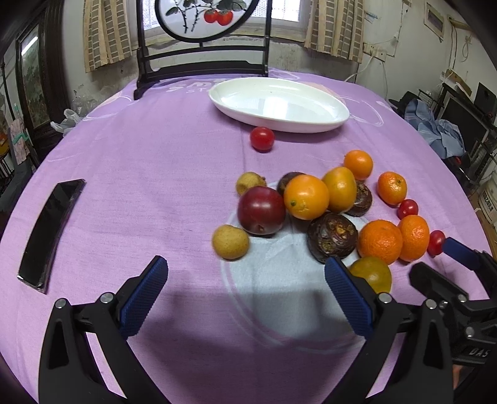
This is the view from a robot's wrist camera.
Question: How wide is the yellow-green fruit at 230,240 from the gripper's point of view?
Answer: 1.1 inches.

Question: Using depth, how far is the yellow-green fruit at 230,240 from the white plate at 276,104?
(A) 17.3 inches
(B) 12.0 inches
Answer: (B) 12.0 inches

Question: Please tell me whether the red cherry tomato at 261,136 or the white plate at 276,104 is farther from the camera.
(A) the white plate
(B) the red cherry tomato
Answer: (A) the white plate

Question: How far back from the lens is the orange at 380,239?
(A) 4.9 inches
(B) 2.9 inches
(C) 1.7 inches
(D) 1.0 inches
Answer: (A) 4.9 inches

